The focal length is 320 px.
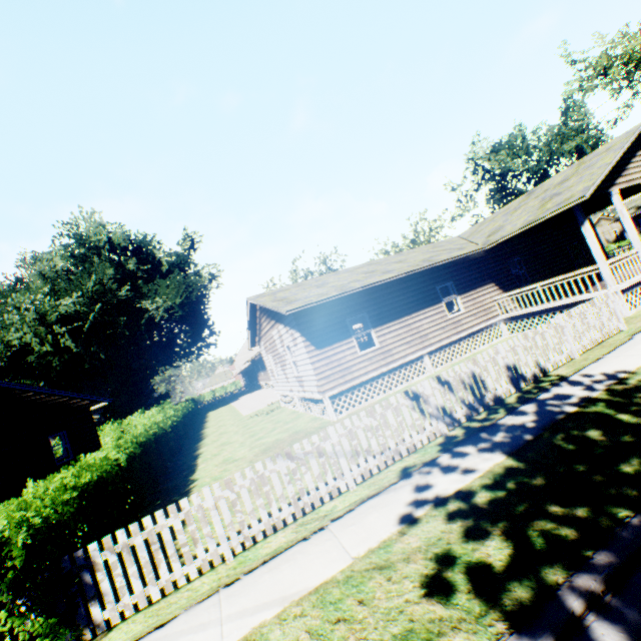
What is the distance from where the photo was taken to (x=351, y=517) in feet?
17.3

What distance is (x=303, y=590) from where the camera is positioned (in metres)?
4.05

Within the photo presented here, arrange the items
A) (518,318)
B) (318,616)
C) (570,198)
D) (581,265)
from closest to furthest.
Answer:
(318,616) → (570,198) → (518,318) → (581,265)

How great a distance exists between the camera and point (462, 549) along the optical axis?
3.74 m

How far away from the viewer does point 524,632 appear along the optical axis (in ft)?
8.68

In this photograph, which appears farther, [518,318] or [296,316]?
[518,318]

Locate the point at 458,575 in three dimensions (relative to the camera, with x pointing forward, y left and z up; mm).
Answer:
(3416, -1468, -2717)

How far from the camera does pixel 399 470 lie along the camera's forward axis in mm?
6477

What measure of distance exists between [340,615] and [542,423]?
4.82 meters

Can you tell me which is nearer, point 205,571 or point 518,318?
point 205,571

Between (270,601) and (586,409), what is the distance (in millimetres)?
6089

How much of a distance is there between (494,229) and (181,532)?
17.6m

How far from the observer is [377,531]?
467 centimetres

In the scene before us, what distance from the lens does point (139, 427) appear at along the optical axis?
16.5 meters

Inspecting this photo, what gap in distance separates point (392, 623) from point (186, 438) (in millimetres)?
23899

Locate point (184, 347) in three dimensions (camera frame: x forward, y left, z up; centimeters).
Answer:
(4231, 1792, -350)

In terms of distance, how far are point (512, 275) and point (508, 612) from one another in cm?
1709

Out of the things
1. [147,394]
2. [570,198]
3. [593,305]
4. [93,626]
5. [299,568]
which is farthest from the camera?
[147,394]

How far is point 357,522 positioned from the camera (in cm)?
507

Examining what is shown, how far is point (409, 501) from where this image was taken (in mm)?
5105

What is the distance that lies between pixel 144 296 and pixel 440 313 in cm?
3716

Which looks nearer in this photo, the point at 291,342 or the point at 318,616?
the point at 318,616

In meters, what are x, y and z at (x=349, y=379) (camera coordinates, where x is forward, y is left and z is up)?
(12.95, -1.15, -2.37)
